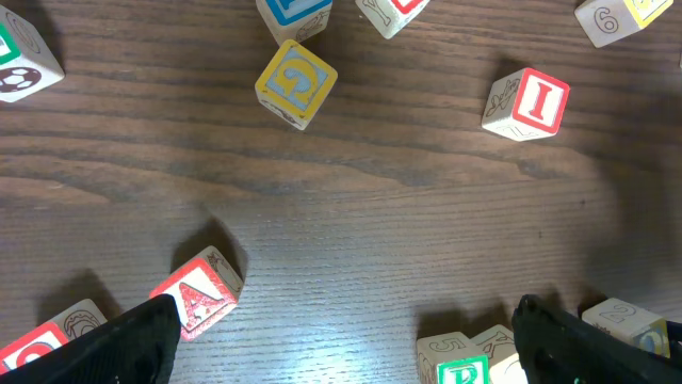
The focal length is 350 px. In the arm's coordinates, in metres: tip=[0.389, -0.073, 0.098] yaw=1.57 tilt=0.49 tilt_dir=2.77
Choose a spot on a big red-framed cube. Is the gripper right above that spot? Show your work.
Big red-framed cube: pixel (46, 337)
Where the gripper would land: (306, 250)
Gap right in the image: about -0.117 m
Gap up in the image: about -0.031 m
Image right, in the arm's axes = (cos(yaw), sin(yaw)) = (cos(1.57), sin(1.57)) = (0.001, 1.000)
Image up, in the arm's axes = (-sin(yaw), cos(yaw)) = (-1.000, 0.001)
Move = gap right * image right + gap up * image up = -0.117 * (0.001, 1.000) + (-0.031) * (-1.000, 0.001) = (0.031, -0.117) m
Target = tip + move = (0.389, -0.073) + (0.031, -0.117) = (0.420, -0.190) m
Distance to move = sqrt(0.031^2 + (-0.117)^2) = 0.121 m
Lined up (within 0.02 m)? 0.121 >= 0.02, so no
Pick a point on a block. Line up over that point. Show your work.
Block: pixel (296, 80)
Where the gripper would land: (306, 250)
Gap right in the image: about -0.008 m
Gap up in the image: about 0.087 m
Image right, in the arm's axes = (cos(yaw), sin(yaw)) = (cos(1.57), sin(1.57)) = (0.001, 1.000)
Image up, in the arm's axes = (-sin(yaw), cos(yaw)) = (-1.000, 0.001)
Move = gap right * image right + gap up * image up = -0.008 * (0.001, 1.000) + 0.087 * (-1.000, 0.001) = (-0.087, -0.008) m
Target = tip + move = (0.389, -0.073) + (-0.087, -0.008) = (0.302, -0.081) m
Distance to move = sqrt((-0.087)^2 + (-0.008)^2) = 0.087 m
Lined up before moving (within 0.02 m)? 0.087 >= 0.02, so no
